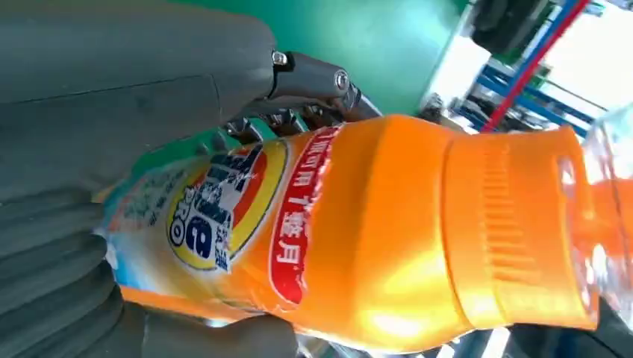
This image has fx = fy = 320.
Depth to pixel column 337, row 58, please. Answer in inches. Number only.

16.0

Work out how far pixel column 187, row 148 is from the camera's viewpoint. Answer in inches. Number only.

11.8

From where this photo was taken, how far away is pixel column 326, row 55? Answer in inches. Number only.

15.1

